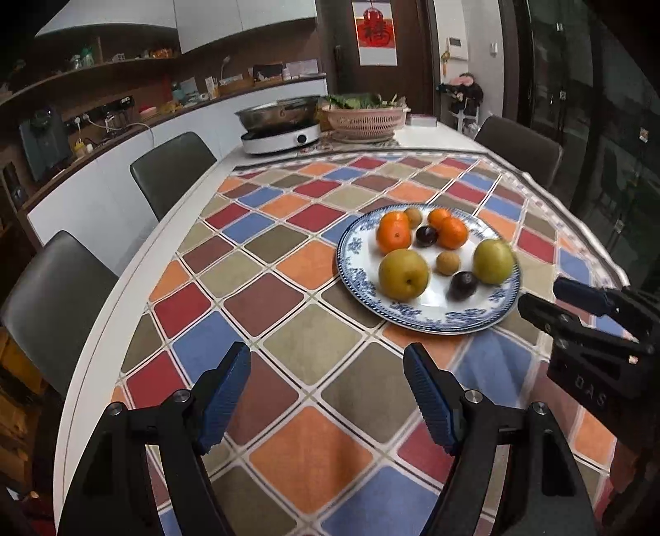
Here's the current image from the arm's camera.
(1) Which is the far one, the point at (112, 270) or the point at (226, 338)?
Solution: point at (112, 270)
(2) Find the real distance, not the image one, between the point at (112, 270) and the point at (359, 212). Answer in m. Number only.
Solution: 0.944
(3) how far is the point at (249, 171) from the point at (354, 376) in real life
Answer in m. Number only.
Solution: 0.554
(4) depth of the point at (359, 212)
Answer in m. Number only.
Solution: 0.363
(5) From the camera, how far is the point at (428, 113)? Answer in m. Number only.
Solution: 1.801
